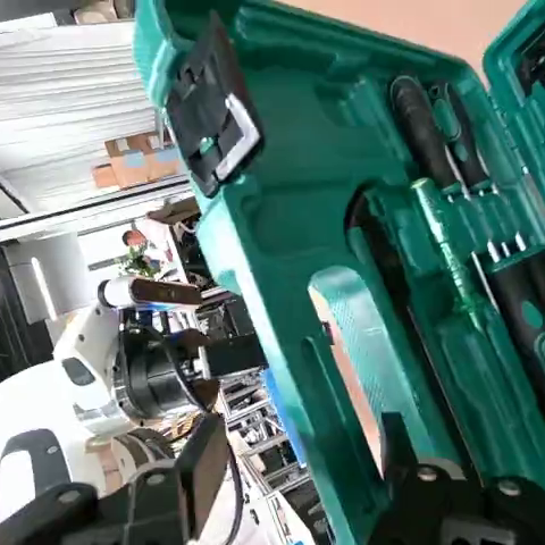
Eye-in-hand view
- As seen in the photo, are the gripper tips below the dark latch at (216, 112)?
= yes
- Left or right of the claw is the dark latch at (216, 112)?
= left
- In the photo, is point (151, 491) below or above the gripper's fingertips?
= below
